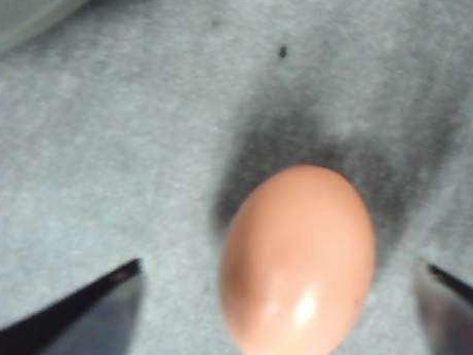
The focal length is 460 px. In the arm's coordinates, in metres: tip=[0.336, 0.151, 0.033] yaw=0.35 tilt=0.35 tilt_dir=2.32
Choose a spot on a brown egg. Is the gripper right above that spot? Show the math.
Brown egg: at (298, 259)
Spot straight below the gripper: (279, 270)
Offset right in the picture: about 0.006 m
Offset up in the picture: about 0.005 m
Picture right, in the arm's axes = (cos(yaw), sin(yaw)) = (cos(0.35), sin(0.35)) = (0.939, 0.343)
Picture up, in the arm's axes = (-sin(yaw), cos(yaw)) = (-0.343, 0.939)
Move = offset right * picture right + offset up * picture up = 0.006 * (0.939, 0.343) + 0.005 * (-0.343, 0.939) = (0.004, 0.007) m
Target = tip + move = (0.336, 0.151) + (0.004, 0.007) = (0.340, 0.158) m
Distance to move = sqrt(0.004^2 + 0.007^2) = 0.008 m
Lined up (within 0.02 m)? 0.008 < 0.02, so yes
